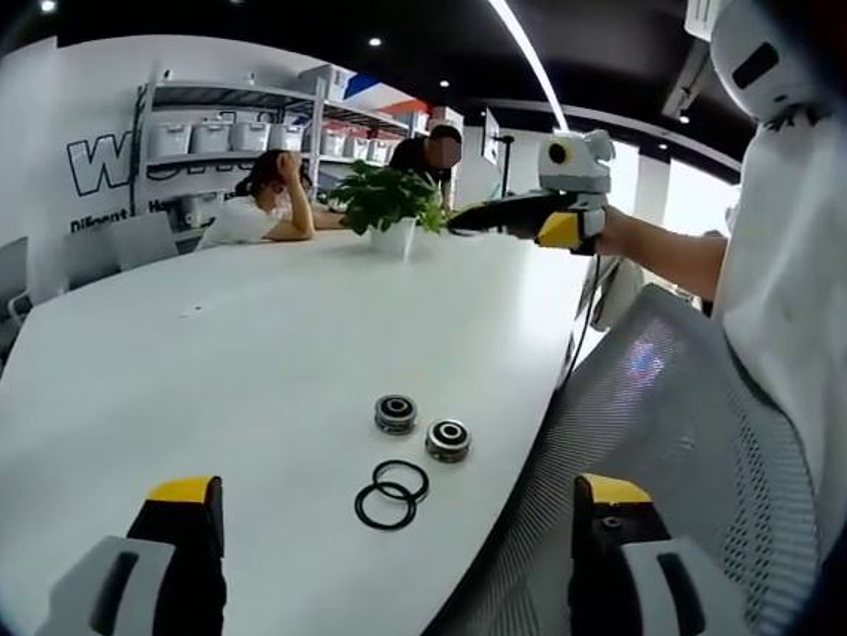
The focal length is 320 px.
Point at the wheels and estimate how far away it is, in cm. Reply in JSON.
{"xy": [396, 413], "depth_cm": 29.4}
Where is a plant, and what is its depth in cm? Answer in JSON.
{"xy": [387, 201], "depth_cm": 88.4}
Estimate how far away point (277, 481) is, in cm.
22.3
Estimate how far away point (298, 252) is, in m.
0.939
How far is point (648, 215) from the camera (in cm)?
400.5
